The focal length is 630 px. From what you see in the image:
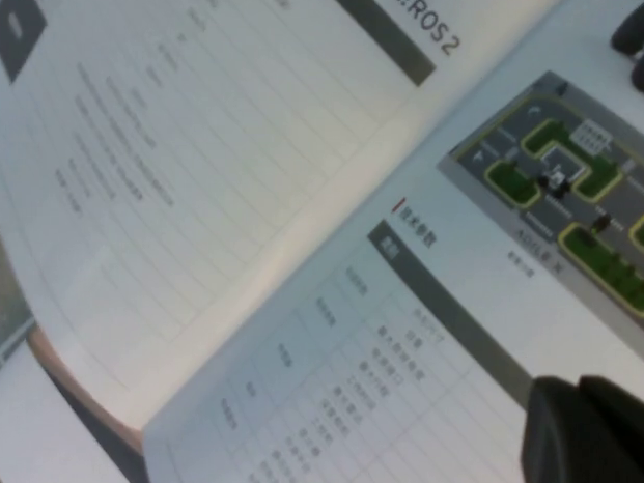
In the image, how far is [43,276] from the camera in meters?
0.241

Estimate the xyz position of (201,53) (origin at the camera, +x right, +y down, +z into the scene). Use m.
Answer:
(-0.042, -0.065, 0.221)

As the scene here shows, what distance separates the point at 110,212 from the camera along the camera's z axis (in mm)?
230

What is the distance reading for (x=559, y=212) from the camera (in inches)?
6.79

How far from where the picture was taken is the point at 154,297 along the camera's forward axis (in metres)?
0.221

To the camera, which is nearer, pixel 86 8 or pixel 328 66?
pixel 328 66

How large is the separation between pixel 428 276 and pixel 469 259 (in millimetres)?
13

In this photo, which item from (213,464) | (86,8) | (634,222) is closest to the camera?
(634,222)

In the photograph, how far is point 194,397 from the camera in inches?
8.54

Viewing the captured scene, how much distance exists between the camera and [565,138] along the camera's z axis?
0.577 feet

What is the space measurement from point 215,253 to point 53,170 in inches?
3.12

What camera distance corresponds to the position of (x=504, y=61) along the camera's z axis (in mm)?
191

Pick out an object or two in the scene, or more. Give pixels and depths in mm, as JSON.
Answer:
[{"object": "dark grey bar", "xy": [449, 323], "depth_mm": 179}]

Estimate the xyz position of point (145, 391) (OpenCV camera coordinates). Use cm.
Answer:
(-6.3, 5.3, 22.4)

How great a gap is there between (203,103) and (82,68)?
0.061 meters

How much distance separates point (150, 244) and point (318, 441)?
3.56 inches

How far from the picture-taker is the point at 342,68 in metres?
0.203

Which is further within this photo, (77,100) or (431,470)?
(77,100)
